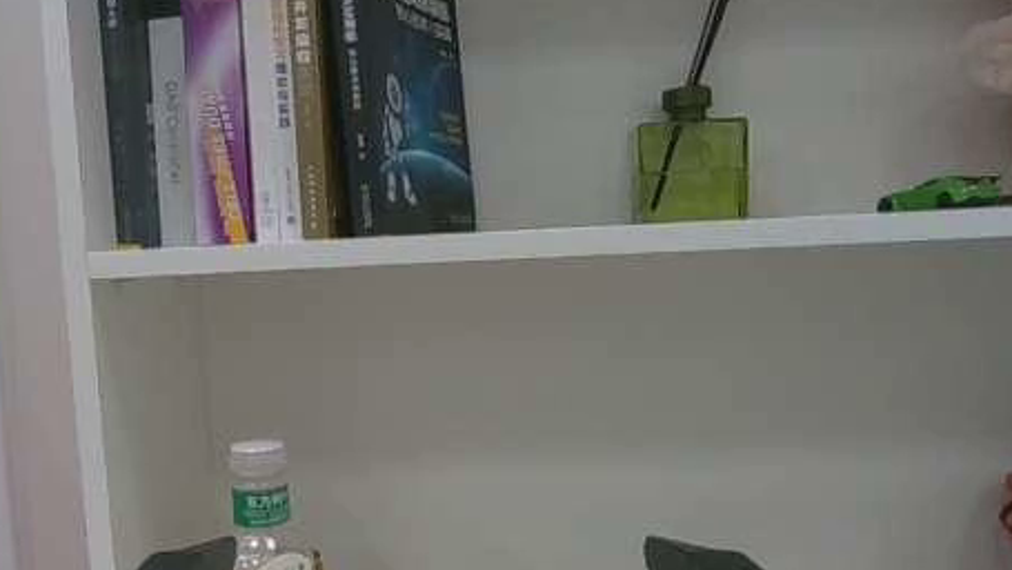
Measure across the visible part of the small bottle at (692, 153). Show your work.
Physical span ≈ 9.1 cm
Endpoints: (637, 153), (746, 153)
Apparent span = 746 − 637 = 109 px
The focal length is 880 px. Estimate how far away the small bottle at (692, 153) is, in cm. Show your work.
Depth = focal length × physical span / apparent span = 880 × 9.1 / 109 = 73.5 cm
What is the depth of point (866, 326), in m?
0.783
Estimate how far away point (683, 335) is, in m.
0.797
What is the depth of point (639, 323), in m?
0.799
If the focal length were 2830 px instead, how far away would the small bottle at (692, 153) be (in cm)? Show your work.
Depth = focal length × physical span / apparent span = 2830 × 9.1 / 109 = 236.3 cm
